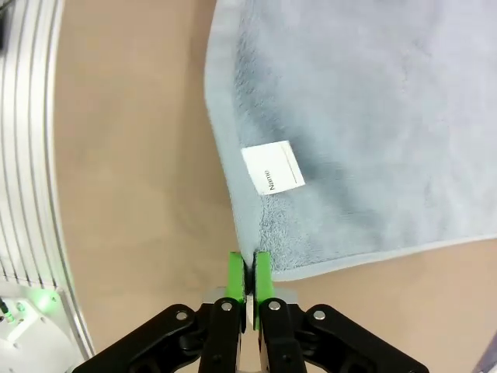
(1) 0.6 inches of clearance, enough for the white label?
Solution: No.
